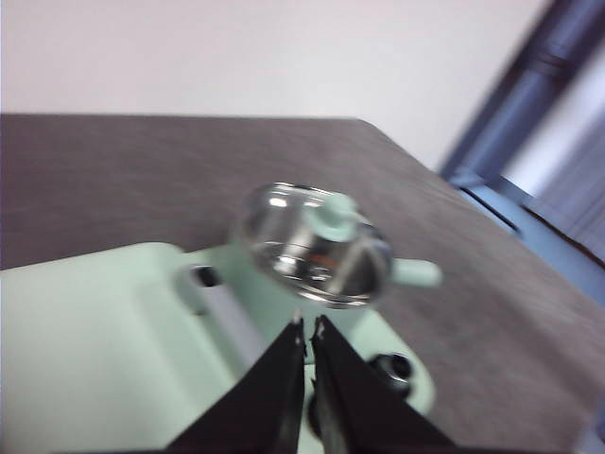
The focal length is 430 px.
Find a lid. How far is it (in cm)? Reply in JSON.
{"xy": [307, 235], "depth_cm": 38.9}
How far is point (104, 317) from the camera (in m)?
0.323
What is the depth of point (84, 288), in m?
0.336
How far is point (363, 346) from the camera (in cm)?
44.0
